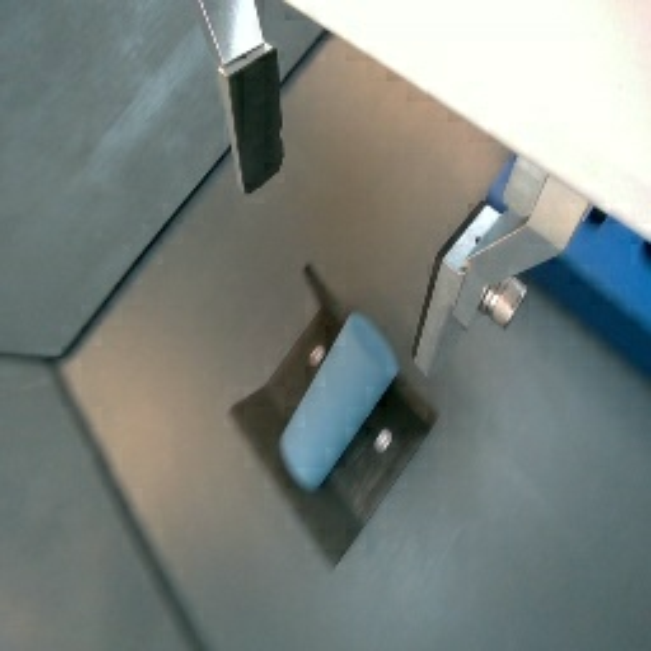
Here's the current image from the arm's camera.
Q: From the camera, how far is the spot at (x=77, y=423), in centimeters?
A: Estimated at 38.0 centimeters.
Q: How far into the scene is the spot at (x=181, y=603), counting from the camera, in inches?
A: Roughly 12.9 inches.
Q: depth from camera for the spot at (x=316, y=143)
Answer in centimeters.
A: Somewhere near 39.4 centimeters.
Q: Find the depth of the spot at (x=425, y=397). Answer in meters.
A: The depth is 0.323 meters.
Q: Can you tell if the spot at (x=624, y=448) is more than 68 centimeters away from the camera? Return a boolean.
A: False
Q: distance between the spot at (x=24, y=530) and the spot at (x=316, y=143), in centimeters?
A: Just about 35.6 centimeters.
